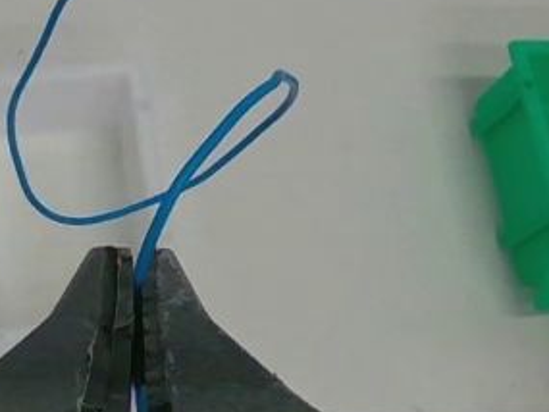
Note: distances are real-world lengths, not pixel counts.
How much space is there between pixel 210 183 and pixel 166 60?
0.106m

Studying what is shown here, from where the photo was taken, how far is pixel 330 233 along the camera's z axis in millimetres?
605

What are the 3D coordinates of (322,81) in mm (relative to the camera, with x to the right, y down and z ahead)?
(34, -97, 651)

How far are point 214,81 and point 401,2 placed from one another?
0.180 meters

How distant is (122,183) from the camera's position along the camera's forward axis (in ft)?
1.895

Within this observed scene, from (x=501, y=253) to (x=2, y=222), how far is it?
0.357 metres

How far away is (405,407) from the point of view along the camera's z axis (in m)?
0.571

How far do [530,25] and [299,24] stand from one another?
198 mm

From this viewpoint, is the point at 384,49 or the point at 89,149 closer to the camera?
the point at 89,149

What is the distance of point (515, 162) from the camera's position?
0.610 metres

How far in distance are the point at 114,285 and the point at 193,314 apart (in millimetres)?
15

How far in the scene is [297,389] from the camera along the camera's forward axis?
55.8 centimetres

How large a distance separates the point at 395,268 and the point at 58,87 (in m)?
0.268

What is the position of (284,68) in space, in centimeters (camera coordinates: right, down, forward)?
(0.5, -10.7, 64.9)

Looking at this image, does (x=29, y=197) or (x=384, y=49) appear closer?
(x=29, y=197)

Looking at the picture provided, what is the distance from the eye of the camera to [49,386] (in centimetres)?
8.1

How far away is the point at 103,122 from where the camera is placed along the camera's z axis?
57.8cm

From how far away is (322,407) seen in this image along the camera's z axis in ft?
1.828

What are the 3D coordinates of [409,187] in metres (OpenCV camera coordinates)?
(0.096, -0.014, 0.633)

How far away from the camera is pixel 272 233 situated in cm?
59.5
